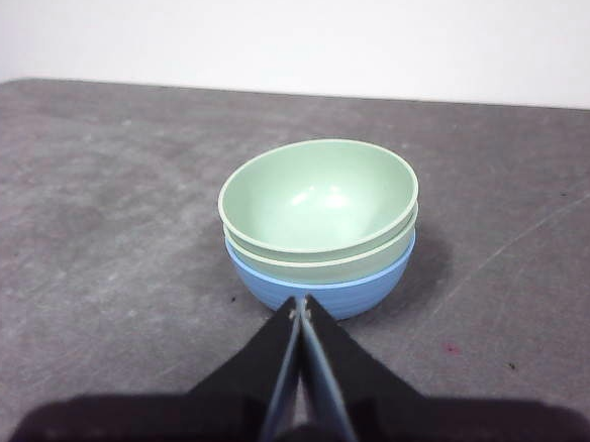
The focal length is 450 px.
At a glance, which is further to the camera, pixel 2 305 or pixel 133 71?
pixel 133 71

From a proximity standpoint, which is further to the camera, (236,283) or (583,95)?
(583,95)

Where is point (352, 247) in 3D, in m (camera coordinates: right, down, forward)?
(0.033, 0.016, 0.263)

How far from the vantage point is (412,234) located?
1.000ft

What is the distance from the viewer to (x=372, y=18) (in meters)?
0.676

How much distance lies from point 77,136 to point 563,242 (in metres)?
0.620

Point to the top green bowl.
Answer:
(318, 196)

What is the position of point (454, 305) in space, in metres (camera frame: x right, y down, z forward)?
(0.116, 0.062, 0.332)

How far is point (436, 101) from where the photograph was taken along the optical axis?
71.3 centimetres

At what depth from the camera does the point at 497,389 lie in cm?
27.1

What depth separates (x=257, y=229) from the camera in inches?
14.04

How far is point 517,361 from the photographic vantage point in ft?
0.939

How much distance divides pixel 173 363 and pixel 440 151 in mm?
403

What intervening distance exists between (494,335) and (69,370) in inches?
11.06

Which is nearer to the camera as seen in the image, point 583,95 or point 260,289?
point 260,289

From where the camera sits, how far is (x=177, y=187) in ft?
1.683

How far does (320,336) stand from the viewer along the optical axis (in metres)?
0.103

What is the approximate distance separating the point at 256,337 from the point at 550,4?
0.675 metres
